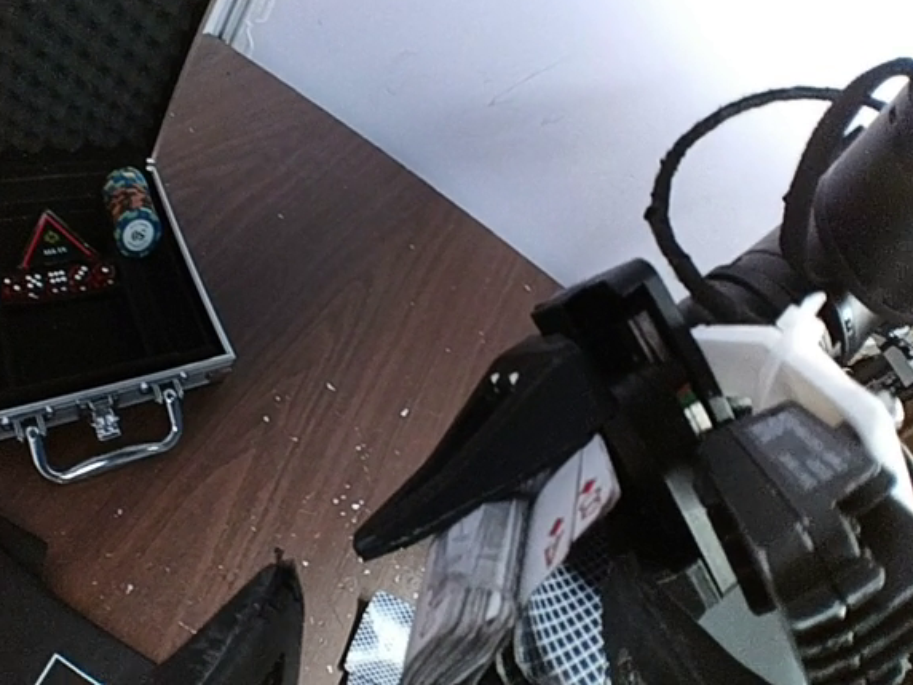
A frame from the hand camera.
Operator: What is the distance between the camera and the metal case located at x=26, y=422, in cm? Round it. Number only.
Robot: 24
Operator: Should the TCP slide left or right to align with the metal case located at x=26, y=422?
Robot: left
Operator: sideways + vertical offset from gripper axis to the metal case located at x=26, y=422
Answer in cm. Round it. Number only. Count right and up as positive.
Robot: [-25, -7]
